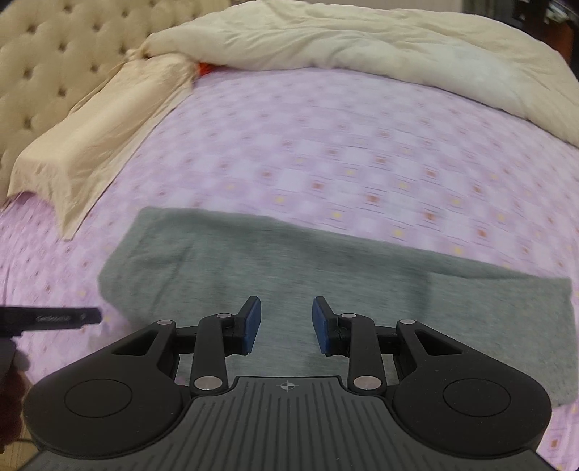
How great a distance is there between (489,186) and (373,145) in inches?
7.34

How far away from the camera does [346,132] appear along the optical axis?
394mm

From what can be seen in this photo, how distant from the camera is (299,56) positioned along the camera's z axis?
1.835 ft

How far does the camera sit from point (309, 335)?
212 mm

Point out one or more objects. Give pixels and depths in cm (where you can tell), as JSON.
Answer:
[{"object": "pants", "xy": [325, 290]}, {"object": "headboard", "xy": [54, 61]}, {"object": "duvet", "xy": [398, 47], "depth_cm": 50.8}, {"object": "bedsheet", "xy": [344, 152], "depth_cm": 36.5}]

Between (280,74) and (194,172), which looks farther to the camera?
(280,74)

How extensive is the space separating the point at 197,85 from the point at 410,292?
0.715m

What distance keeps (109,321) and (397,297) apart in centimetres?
30.3

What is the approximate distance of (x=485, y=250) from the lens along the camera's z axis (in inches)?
9.83

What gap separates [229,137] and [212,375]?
0.432 metres

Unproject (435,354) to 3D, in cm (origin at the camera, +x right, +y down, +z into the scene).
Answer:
(4.7, 3.5, 7.1)

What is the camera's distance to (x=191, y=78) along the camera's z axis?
0.606 metres

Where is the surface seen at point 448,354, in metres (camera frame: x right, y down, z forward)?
(0.051, 0.034, 0.068)

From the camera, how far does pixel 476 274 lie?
0.737ft

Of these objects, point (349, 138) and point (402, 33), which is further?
point (402, 33)

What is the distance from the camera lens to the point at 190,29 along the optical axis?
0.543m

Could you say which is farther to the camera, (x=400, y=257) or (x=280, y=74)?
(x=280, y=74)

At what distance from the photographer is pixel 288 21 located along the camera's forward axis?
2.308ft
